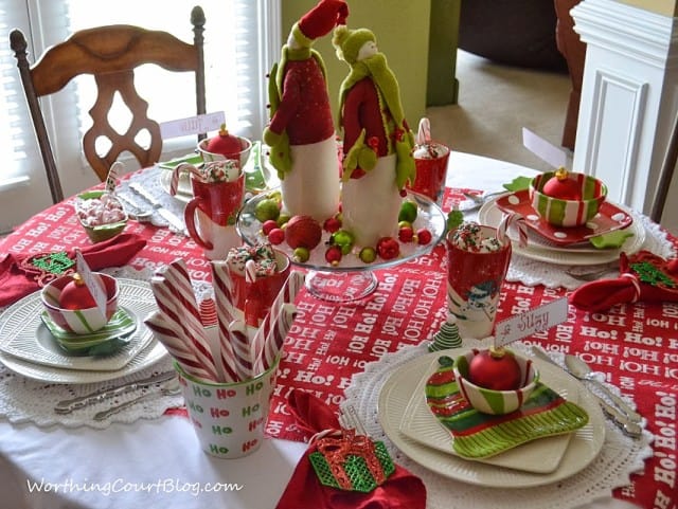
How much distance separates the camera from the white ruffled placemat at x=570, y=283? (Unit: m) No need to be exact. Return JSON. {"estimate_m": 2.1}
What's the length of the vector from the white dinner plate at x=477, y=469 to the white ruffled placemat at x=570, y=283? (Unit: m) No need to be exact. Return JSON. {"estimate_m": 0.5}
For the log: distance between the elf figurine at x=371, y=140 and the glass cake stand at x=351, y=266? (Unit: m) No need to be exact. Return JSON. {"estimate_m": 0.2}
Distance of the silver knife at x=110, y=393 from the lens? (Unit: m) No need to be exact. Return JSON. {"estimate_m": 1.8}
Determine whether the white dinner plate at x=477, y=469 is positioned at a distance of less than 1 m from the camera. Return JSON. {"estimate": false}
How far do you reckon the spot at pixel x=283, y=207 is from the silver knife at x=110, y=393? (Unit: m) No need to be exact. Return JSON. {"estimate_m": 0.4}
